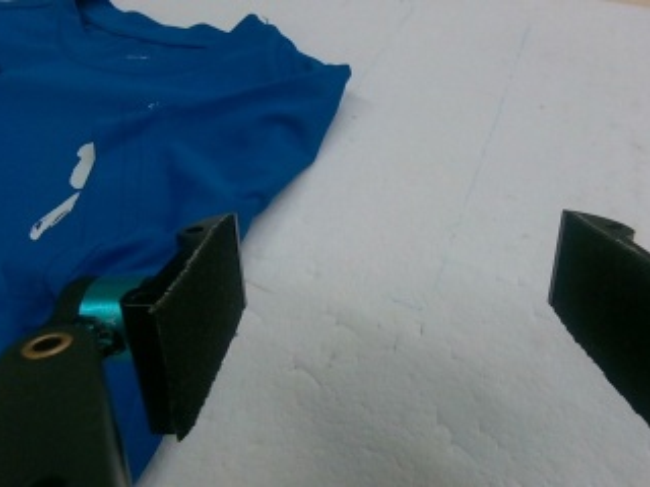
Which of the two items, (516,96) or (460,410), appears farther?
(516,96)

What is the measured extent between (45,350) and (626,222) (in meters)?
0.183

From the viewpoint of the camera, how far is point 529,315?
14.1 cm

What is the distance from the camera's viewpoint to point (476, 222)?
16.7cm

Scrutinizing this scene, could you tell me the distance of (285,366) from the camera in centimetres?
14.0

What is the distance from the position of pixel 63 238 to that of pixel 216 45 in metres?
0.138

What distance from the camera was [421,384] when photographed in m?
0.132

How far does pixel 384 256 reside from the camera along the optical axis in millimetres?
162

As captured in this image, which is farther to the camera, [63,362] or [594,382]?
[594,382]

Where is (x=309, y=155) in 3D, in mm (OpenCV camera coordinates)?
(-6, -39, 194)

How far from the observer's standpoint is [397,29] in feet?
0.849

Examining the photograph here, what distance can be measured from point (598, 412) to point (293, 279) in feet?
0.340

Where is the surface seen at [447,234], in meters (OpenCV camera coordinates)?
(0.047, -0.003, 0.165)

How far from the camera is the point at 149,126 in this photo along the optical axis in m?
0.212

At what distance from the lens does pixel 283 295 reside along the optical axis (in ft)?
0.511

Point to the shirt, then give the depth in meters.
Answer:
[114,130], 0.214 meters

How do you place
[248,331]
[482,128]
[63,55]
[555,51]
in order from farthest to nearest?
1. [63,55]
2. [555,51]
3. [482,128]
4. [248,331]

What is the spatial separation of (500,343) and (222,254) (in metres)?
0.092
